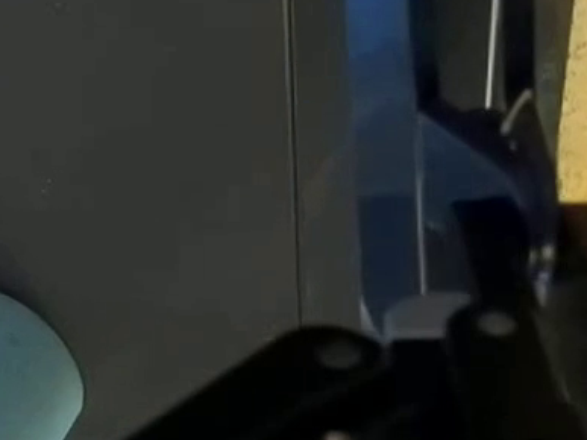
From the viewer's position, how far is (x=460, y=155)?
164 mm

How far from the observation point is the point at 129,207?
282 mm

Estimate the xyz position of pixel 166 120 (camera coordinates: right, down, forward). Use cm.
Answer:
(-3.0, -2.3, 26.1)

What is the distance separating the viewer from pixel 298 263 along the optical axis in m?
0.269

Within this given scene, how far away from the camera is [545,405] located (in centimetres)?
10.5

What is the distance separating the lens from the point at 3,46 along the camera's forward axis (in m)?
0.270

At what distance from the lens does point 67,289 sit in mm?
312

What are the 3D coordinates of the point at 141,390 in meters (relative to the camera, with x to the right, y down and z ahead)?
(-0.043, 0.048, 0.322)

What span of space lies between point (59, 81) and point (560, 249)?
147mm

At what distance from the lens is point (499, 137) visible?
6.45 inches

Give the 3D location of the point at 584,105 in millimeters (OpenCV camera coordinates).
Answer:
(113, -45, 427)

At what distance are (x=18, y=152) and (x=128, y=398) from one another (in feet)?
0.268

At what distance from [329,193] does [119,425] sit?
11.6cm

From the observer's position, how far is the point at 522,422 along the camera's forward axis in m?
0.103

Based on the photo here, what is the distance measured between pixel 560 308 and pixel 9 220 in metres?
0.187

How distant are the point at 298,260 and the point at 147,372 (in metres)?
0.072

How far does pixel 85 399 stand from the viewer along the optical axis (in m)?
0.337
